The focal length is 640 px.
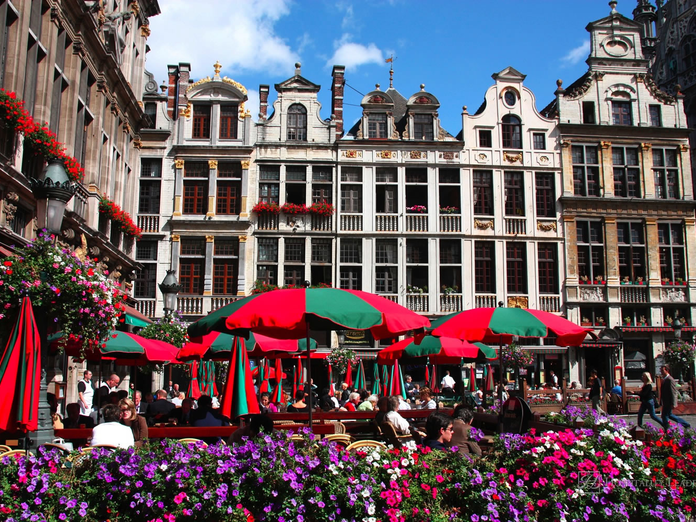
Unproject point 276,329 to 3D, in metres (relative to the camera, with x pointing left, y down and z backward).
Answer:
(0.97, 0.94, -8.78)

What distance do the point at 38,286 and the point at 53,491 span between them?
12.6 feet

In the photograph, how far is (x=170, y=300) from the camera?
60.1 ft

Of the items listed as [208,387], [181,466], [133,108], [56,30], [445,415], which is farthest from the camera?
[133,108]

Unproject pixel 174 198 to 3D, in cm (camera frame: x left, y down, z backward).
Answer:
(791, -287, -2918)

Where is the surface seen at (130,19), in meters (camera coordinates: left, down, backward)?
(8.48, -9.43, -24.97)

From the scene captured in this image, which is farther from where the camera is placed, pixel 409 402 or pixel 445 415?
pixel 409 402

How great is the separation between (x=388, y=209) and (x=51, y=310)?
22740mm

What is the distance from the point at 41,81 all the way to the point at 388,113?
18010 millimetres

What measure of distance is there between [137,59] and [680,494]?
2567cm

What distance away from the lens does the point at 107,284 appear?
31.4ft

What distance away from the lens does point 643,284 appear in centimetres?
3097

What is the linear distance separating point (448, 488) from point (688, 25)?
4101cm

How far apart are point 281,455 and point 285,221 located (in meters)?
24.6

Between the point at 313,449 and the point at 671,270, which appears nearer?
the point at 313,449

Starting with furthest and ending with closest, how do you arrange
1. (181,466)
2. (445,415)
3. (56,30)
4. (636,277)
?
(636,277) → (56,30) → (445,415) → (181,466)

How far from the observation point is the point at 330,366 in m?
27.3

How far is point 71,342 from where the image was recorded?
11.7 meters

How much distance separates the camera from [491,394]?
2134cm

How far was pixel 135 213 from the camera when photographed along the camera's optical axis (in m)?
27.5

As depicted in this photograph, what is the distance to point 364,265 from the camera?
96.9 feet

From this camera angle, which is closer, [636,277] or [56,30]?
[56,30]

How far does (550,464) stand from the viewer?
5.79 m
